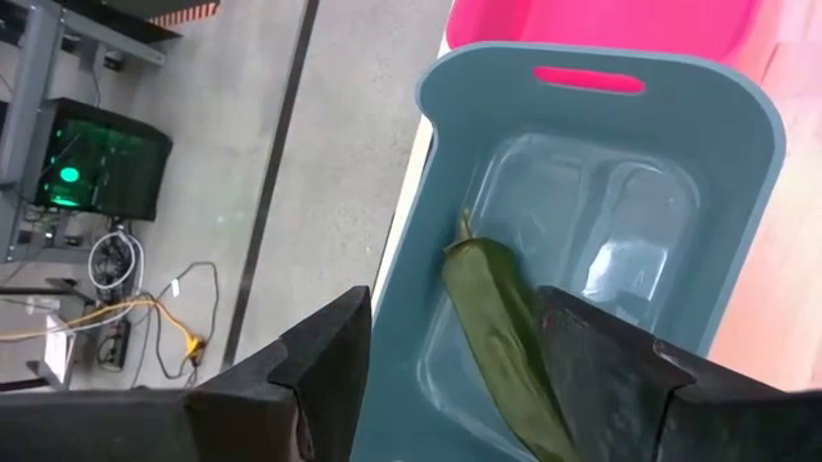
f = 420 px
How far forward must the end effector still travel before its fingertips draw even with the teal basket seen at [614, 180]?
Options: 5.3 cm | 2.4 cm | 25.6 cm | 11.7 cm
11.7 cm

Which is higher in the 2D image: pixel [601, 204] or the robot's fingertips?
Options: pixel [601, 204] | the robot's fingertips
pixel [601, 204]

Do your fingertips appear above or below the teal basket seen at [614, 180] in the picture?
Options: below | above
below

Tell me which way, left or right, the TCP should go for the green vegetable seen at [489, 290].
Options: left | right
right

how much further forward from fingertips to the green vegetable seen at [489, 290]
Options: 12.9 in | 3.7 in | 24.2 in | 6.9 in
3.7 in

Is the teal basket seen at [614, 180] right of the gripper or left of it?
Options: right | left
right

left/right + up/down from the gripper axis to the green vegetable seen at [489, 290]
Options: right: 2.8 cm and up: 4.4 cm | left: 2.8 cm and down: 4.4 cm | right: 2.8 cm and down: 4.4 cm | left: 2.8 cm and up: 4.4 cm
right: 2.8 cm and down: 4.4 cm

